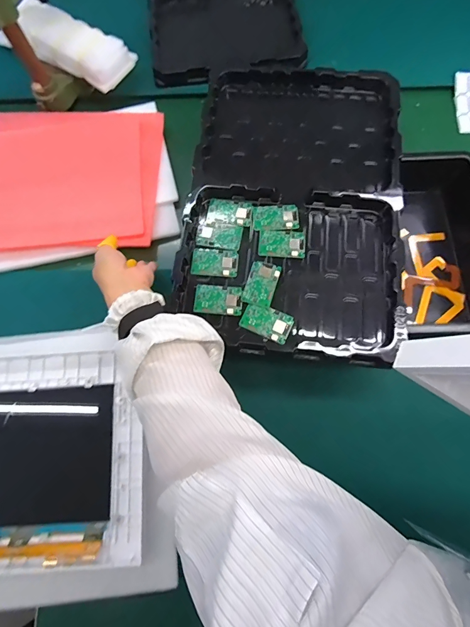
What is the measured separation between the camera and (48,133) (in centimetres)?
62.7

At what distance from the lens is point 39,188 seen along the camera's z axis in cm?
59.9

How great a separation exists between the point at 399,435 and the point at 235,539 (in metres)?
0.329

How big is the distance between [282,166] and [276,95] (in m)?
0.147

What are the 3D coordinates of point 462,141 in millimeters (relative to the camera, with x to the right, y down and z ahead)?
(416, -314, 646)

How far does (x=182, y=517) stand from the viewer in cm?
26.5

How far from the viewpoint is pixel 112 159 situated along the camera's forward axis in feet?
2.041

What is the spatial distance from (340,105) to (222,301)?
15.13 inches

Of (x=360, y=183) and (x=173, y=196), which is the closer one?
(x=360, y=183)

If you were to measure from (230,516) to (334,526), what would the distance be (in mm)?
69

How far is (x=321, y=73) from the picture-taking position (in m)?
0.560

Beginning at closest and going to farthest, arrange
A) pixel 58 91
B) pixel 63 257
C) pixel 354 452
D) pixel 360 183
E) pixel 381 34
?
pixel 354 452 → pixel 360 183 → pixel 63 257 → pixel 58 91 → pixel 381 34

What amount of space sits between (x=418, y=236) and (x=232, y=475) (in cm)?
51.0

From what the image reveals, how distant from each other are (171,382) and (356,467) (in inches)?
11.62

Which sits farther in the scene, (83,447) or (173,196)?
(173,196)

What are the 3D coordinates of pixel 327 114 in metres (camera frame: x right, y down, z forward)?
(0.149, -0.322, 0.572)

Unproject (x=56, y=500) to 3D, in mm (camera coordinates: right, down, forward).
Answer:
(-235, 245, 464)

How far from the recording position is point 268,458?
26.6 cm

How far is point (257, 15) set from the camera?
73.3 centimetres

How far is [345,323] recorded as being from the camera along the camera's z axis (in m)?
0.469

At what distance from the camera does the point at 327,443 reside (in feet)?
1.574

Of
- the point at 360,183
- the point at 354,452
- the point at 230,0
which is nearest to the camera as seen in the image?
the point at 354,452

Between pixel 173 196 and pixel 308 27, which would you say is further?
pixel 308 27
